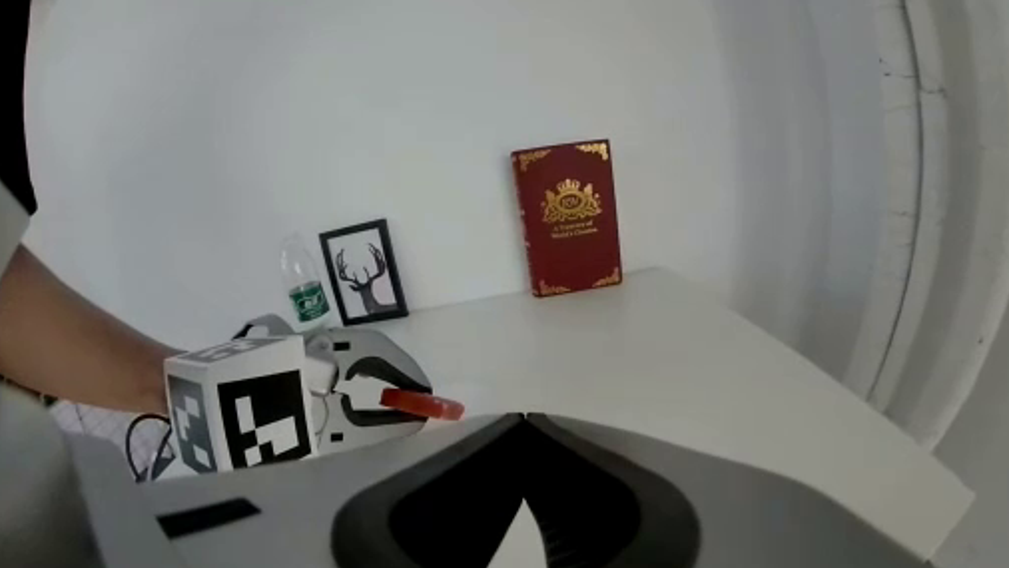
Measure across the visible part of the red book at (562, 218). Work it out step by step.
Real size ~ 17.0 cm
Edge pixels: (523, 225), (614, 210)
Apparent size = sqrt((614 - 523)**2 + (225 - 210)**2) = 92 px
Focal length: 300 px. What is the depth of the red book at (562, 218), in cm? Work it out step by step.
Depth = focal length * real size / apparent size = 300 * 17.0 / 92 = 55.4 cm
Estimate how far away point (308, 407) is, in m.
0.140
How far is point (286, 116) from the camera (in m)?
0.483
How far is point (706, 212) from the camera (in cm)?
60.3
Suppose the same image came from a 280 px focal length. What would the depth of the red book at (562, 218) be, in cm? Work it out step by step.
Depth = focal length * real size / apparent size = 280 * 17.0 / 92 = 51.7 cm
